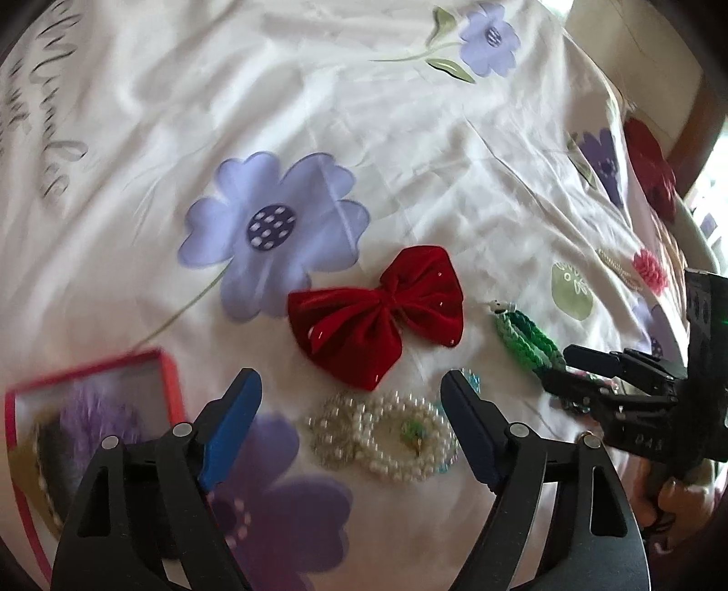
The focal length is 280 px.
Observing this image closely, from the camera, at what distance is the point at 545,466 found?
5.2 centimetres

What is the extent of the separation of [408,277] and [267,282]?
0.345ft

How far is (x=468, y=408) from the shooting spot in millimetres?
87

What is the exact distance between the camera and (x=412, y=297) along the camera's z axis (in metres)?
0.193

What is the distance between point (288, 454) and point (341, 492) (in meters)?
0.040

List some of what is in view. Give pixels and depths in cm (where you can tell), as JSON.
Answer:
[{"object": "pearl bracelets", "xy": [387, 437]}, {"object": "bow", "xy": [378, 314], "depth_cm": 18.5}, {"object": "box", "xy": [27, 455]}]

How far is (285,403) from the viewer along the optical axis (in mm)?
170

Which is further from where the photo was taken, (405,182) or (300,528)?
(405,182)

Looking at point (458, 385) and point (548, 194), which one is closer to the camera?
point (458, 385)

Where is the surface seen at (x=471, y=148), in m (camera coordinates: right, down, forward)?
(0.152, -0.191, 0.296)

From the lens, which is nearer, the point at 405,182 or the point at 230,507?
the point at 230,507

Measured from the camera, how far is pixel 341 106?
0.261 metres

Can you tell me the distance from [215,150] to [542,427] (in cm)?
36.6

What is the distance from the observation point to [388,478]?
142 mm

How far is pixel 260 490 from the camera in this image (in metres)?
0.133

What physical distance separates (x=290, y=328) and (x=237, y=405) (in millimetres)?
107

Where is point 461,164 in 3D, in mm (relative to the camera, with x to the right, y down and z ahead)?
(125, -153, 276)

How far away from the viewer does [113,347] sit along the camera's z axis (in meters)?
0.152
